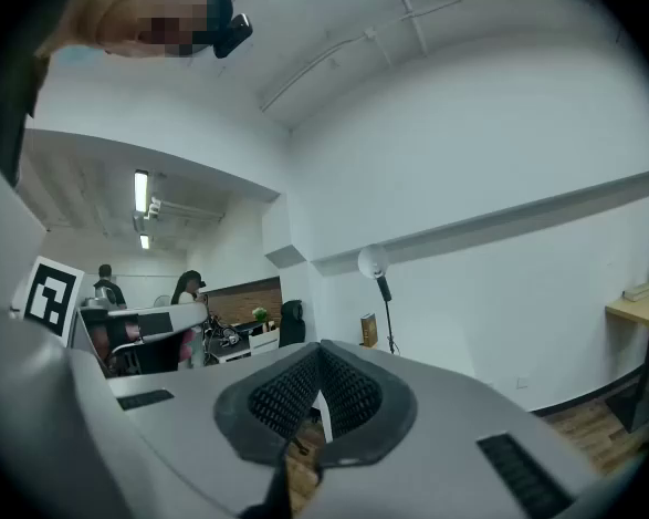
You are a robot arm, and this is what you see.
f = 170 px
the surface at (251, 262) z distance from camera: 2.15m
lamp pixel: (378, 280)
direct distance the surface at (294, 240)–the surface at (316, 201): 0.41m
